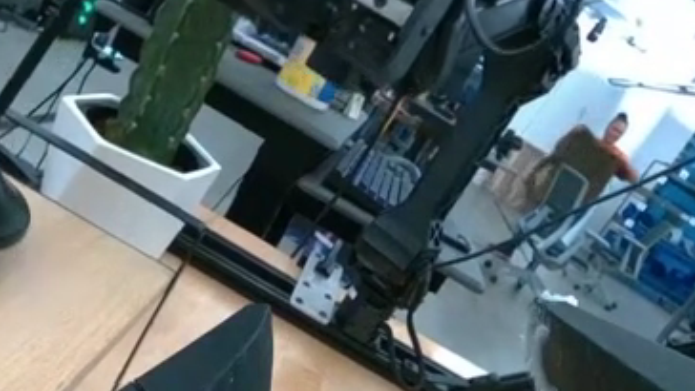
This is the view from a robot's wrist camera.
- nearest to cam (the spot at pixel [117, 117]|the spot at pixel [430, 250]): The spot at pixel [117, 117]
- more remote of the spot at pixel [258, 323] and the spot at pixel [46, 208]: The spot at pixel [46, 208]
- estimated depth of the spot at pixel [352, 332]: 0.703 m
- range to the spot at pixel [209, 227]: 0.785 m
